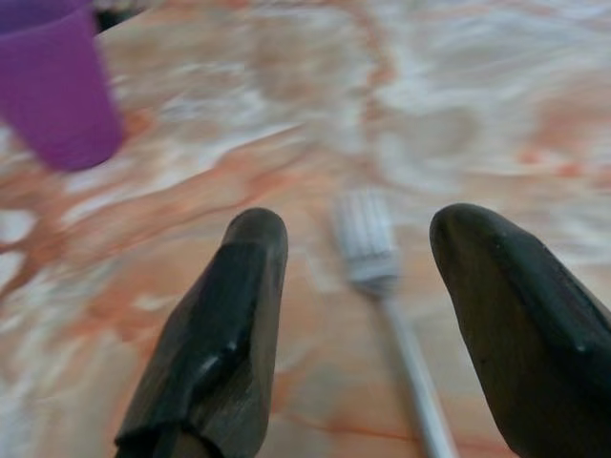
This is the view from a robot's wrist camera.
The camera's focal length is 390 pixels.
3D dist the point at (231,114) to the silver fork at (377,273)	6.4 inches.
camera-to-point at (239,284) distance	2.5 inches.
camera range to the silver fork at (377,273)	6.3 inches.
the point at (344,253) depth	6.8 inches.
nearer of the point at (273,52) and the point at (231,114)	The point at (231,114).
